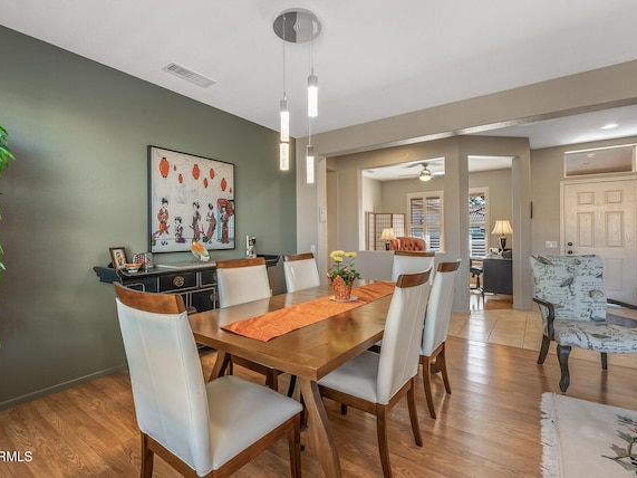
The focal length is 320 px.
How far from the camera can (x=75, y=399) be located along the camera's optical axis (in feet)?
7.76

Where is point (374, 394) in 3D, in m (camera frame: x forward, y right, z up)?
(1.61, 0.28, -0.78)

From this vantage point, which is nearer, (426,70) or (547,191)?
(426,70)

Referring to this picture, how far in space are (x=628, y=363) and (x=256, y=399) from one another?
3619 mm

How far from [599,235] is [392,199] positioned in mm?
4457

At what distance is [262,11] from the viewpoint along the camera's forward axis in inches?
81.7

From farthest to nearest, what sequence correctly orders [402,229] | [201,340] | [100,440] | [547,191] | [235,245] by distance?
[402,229]
[547,191]
[235,245]
[100,440]
[201,340]

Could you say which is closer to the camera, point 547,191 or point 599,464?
point 599,464

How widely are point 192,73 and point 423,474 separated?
3.40 metres

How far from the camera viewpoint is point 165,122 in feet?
10.5

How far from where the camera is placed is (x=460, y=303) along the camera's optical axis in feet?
16.2

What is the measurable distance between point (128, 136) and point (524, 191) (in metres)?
5.47

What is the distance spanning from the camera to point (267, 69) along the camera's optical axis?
111 inches

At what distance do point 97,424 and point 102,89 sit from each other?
262cm

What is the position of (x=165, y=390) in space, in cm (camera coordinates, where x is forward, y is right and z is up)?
(114, -55, -54)

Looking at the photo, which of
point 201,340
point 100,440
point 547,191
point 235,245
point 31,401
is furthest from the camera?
point 547,191

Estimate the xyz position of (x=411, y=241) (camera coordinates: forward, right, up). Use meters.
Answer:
(6.92, 1.97, -0.06)

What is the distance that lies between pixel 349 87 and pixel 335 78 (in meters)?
0.24

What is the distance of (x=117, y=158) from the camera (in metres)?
2.83

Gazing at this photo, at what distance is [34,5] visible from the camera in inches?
79.9

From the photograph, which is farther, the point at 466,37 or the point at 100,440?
the point at 466,37

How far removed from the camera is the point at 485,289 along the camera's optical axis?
5.91 m

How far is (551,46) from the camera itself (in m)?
2.51
